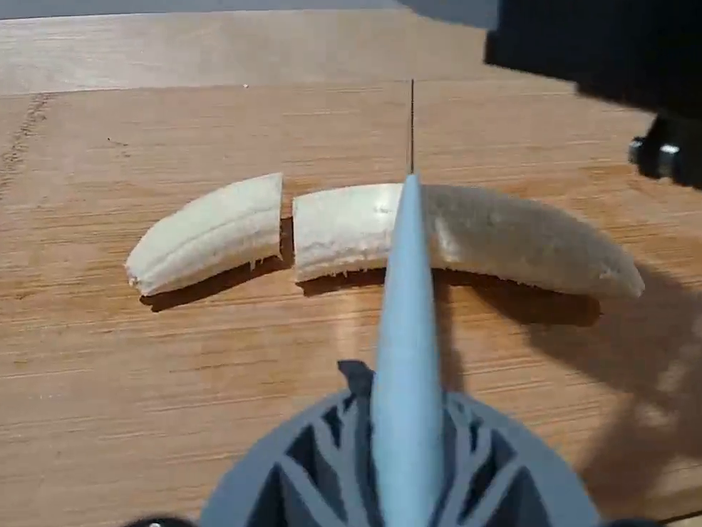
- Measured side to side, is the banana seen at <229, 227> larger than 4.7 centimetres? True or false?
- False
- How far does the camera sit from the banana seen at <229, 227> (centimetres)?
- I'd say 22 centimetres.
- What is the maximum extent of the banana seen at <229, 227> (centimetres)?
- My estimate is 5 centimetres.
